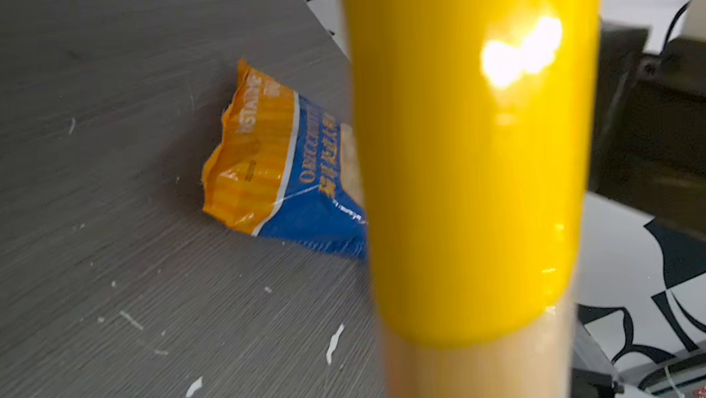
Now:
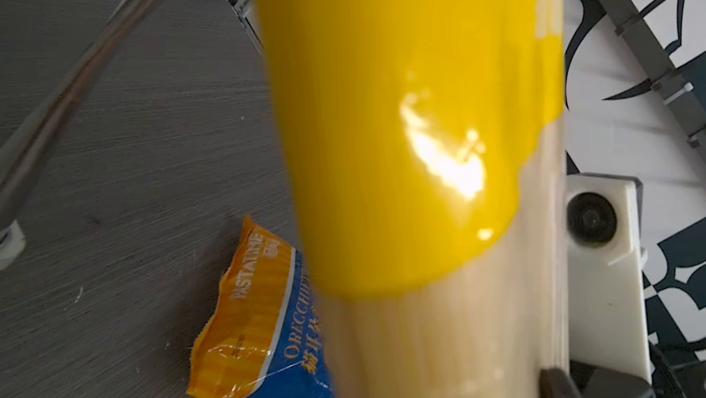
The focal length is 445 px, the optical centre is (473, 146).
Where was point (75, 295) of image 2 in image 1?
[68, 126]
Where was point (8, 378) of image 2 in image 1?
[12, 197]
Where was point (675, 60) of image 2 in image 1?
out of view
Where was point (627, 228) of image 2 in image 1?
moved
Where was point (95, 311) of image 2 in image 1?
[94, 142]
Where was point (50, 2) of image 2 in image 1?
out of view
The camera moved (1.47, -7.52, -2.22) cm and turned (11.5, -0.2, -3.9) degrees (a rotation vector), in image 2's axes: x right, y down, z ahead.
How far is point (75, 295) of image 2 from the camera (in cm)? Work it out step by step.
Match in image 1: (68, 126)
Lens distortion: small, but non-square pixels can throw off triangulation
Depth by eye ≈ 33.5 cm
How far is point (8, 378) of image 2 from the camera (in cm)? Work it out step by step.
Match in image 1: (12, 197)
Lens distortion: small, but non-square pixels can throw off triangulation
Depth by eye ≈ 28.4 cm
